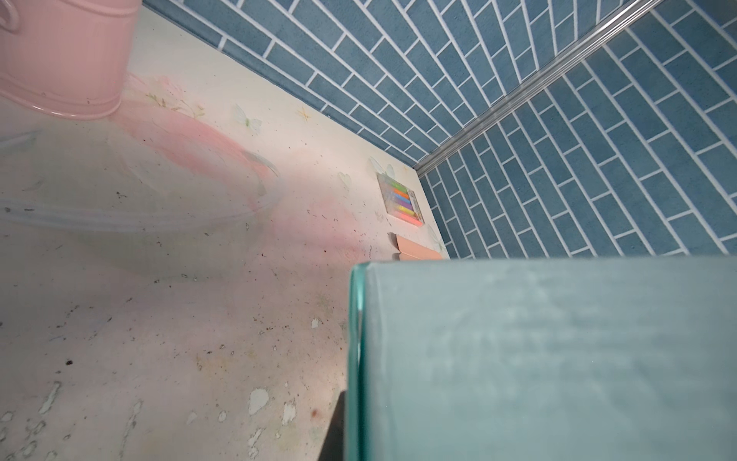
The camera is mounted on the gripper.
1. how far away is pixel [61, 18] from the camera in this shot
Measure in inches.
6.7 inches
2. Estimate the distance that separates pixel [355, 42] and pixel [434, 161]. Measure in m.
0.482 metres
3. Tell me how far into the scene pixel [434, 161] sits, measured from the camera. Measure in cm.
87.7 centimetres
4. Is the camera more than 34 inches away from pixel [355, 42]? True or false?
false
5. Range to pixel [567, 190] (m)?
0.645 metres
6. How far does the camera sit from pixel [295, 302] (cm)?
31.7 centimetres
